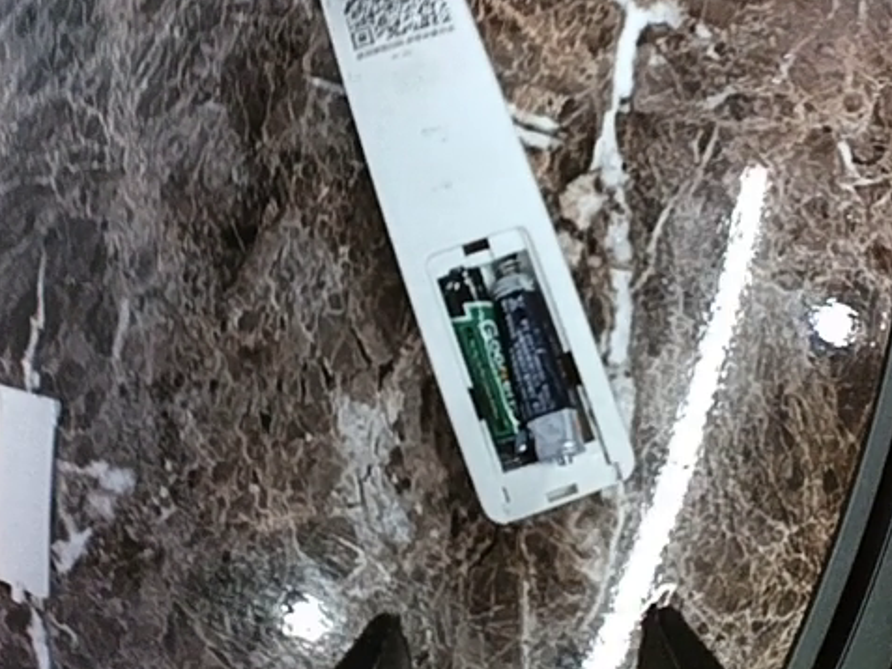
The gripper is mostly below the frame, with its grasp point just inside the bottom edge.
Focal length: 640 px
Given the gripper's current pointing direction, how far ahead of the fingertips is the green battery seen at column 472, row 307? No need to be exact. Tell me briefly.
Looks like 65 mm.
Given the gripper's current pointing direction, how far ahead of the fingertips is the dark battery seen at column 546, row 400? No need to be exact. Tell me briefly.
Looks like 55 mm.
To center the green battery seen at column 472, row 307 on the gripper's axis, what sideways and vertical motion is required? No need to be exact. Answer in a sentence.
You'd move 11 mm to the left and 28 mm up.
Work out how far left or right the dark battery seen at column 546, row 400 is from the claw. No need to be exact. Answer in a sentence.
My estimate is 5 mm to the right.
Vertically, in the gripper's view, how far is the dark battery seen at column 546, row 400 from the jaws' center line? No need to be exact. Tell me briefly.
Approximately 11 mm up.
